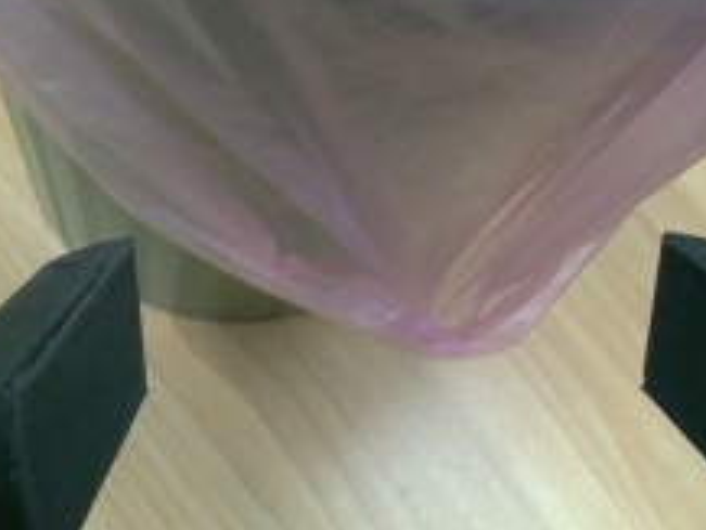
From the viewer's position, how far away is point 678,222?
0.367 meters

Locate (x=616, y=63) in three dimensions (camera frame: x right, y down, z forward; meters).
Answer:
(0.047, -0.036, 0.124)

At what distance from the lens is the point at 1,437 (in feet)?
0.207

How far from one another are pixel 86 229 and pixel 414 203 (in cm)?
13.5

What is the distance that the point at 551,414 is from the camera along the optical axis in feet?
0.967

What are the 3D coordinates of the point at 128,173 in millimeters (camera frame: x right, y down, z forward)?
(-45, -19, 141)

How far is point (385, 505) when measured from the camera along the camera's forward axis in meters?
0.258

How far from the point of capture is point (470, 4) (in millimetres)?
108

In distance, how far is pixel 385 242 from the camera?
15.6 centimetres

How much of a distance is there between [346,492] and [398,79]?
0.177 meters

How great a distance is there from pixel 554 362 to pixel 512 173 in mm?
178

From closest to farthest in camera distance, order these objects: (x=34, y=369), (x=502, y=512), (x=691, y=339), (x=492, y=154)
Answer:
(x=34, y=369) → (x=691, y=339) → (x=492, y=154) → (x=502, y=512)

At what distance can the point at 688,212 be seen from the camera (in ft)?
1.223

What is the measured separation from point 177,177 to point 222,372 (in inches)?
5.24

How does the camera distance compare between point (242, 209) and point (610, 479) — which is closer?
point (242, 209)

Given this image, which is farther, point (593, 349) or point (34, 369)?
point (593, 349)

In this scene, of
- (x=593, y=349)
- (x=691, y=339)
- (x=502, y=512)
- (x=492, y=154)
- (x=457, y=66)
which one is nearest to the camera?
(x=691, y=339)

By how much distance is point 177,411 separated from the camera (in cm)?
25.1

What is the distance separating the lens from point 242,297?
25.2 centimetres

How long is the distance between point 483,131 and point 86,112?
0.076 metres

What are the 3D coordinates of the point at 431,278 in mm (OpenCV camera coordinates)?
(18, 3, 169)

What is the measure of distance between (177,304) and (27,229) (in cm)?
6.5
